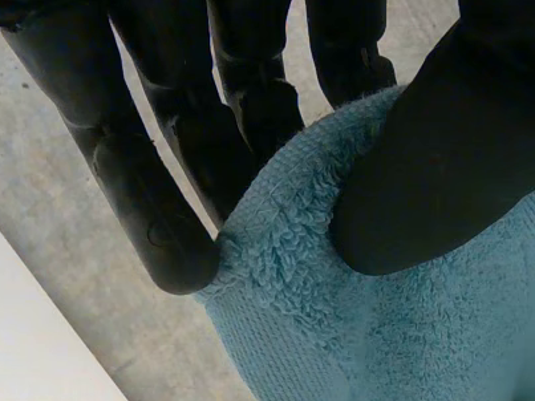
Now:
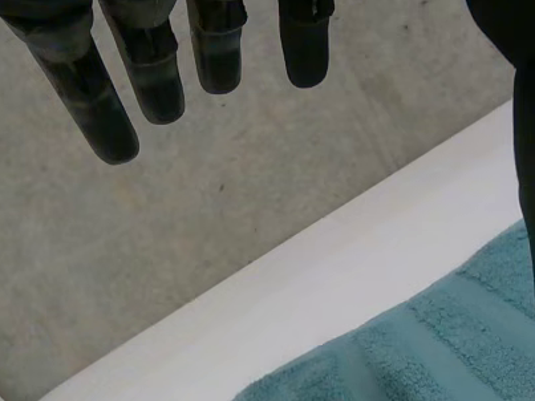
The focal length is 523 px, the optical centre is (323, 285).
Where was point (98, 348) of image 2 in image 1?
[248, 399]
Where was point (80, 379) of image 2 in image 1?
out of view
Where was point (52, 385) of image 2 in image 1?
out of view
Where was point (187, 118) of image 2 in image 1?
hidden
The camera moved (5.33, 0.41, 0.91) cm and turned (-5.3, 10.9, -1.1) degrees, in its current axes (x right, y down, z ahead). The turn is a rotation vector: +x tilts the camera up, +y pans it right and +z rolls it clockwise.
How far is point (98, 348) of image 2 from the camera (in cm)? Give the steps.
In image 1: (248, 399)
Lens distortion: small
Without the rotation = (248, 399) rotated by (5.3, -10.9, 1.1) degrees = (143, 351)
Parallax in x = 143 - 98 = 45 px
Pixels from centre = 143 - 323 = -180 px
Depth = (focal length * move right - pixels from centre * move ahead) / parallax = (523 * 5.33 - (-180) * 0.91) / 45 = (2787.59 - (-163.8)) / 45 = 2951.39 / 45 = 65.6 cm
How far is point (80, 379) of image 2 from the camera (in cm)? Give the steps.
In image 1: out of view, so can't triangulate
Depth ≈ 61.3 cm
